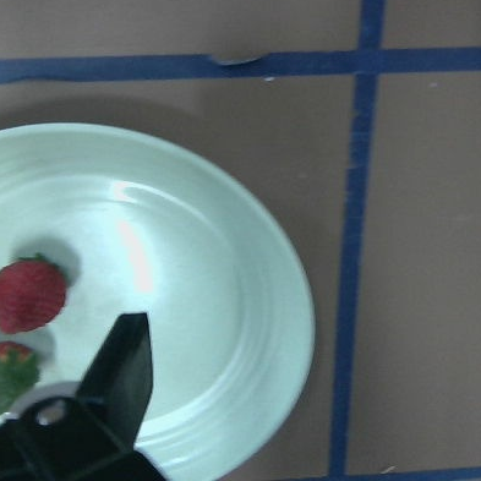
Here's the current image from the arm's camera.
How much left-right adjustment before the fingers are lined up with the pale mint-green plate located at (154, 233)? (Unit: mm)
Left 68 millimetres.

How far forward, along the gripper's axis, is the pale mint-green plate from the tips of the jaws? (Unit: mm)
90 millimetres.

